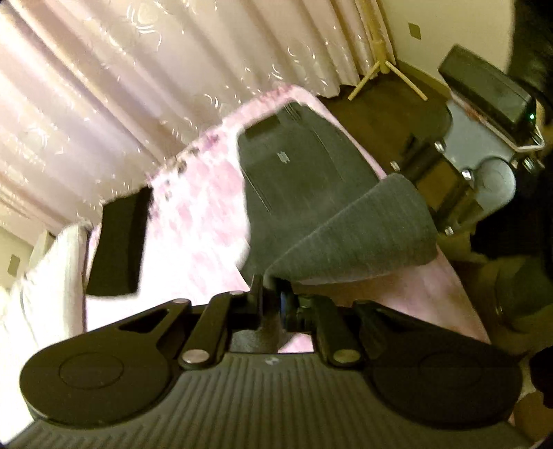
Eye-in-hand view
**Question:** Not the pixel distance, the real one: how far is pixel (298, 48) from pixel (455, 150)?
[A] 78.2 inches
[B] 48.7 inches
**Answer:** [B]

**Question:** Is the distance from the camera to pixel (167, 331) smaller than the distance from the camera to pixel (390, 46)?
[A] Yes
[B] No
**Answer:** [A]

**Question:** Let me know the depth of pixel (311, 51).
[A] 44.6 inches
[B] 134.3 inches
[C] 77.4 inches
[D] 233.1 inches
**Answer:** [A]

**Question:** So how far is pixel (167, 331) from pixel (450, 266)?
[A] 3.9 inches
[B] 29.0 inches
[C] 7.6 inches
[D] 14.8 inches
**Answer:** [D]

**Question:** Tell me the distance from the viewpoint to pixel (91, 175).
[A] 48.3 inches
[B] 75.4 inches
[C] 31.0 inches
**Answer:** [A]

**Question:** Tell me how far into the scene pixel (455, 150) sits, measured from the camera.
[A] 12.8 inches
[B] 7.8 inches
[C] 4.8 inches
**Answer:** [B]

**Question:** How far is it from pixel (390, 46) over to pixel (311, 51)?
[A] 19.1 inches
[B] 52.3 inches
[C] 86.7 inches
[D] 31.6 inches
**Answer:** [A]

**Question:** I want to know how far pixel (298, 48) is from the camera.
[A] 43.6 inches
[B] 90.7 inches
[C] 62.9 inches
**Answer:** [A]

